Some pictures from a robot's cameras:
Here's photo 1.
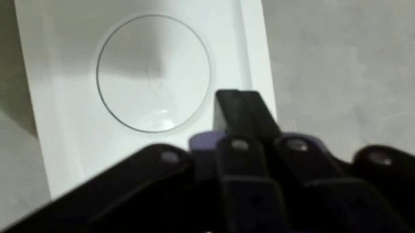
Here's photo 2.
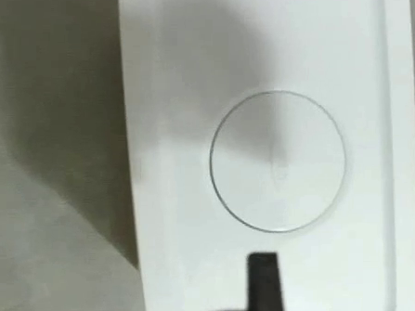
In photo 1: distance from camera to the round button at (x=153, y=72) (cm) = 21.2
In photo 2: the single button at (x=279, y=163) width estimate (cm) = 4.9
